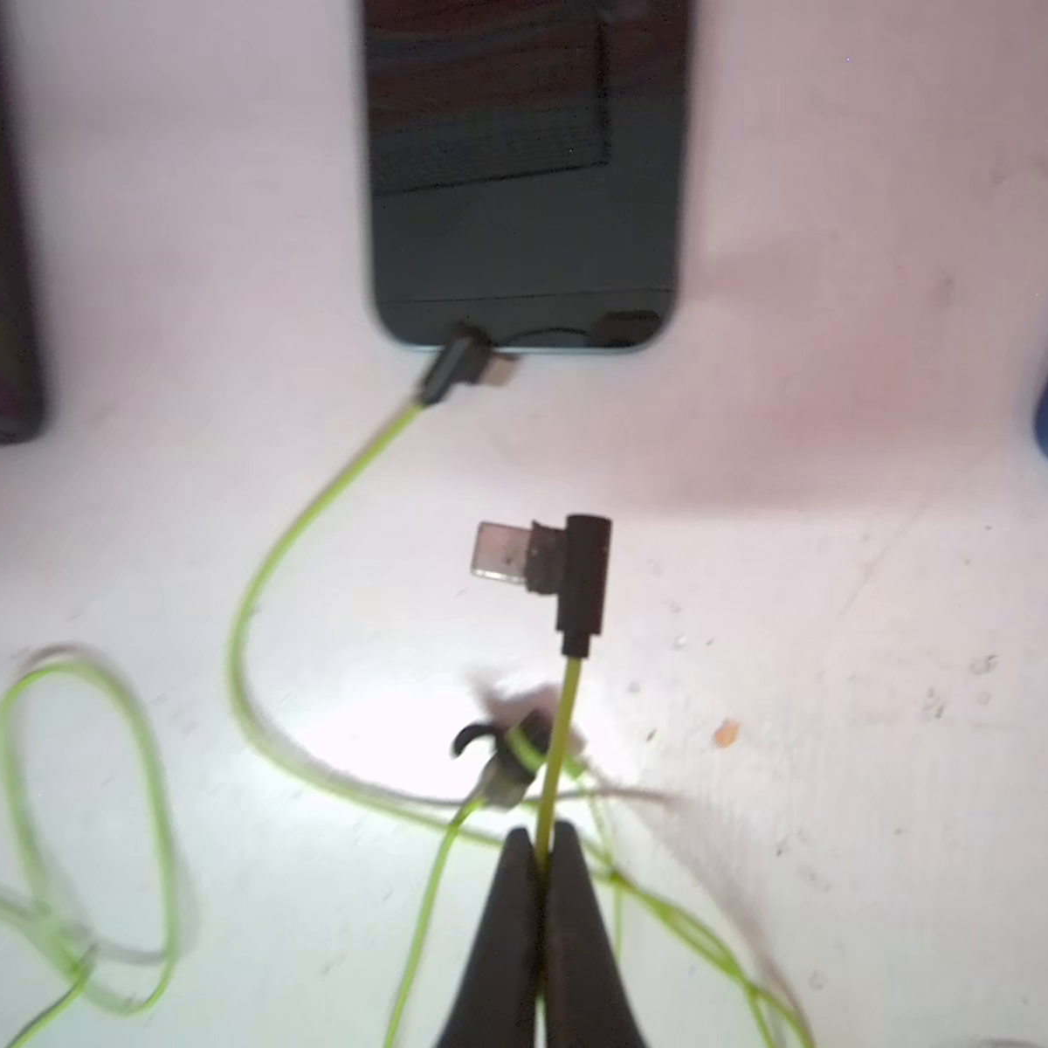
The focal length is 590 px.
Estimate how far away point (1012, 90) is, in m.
0.121
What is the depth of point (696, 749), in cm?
15.8
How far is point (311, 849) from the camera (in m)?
0.179
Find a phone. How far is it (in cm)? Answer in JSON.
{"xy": [527, 99], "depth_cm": 12.8}
